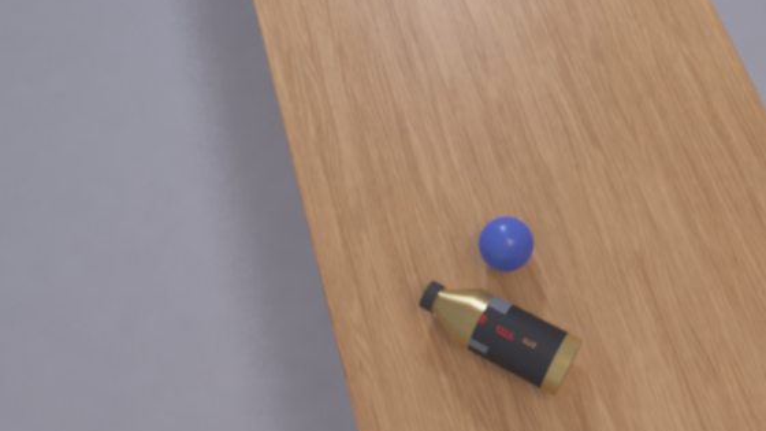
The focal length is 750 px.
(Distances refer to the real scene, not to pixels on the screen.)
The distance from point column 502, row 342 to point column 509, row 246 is 9.5 centimeters.
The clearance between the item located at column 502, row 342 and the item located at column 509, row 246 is 2.5 centimeters.
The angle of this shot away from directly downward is 23°.
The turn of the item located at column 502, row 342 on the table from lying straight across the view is 31°.
